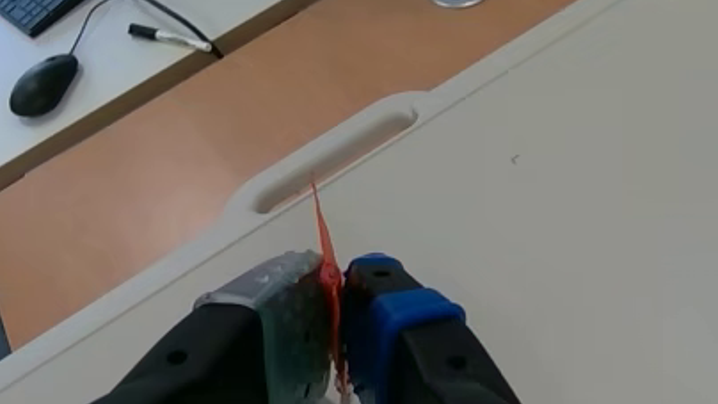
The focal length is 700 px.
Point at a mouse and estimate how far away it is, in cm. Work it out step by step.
Position in the image: (41, 89)
Opposite edges: (16, 113), (74, 55)
Size in the image = √((74 − 16)² + (113 − 55)²) = 82 px
Real size ≈ 10.1 cm
Distance from the camera = focal length × real size ÷ size in the image = 700 × 10.1 ÷ 82 = 86.2 cm
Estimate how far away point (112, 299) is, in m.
0.349
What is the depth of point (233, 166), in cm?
71.3
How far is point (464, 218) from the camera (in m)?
0.332
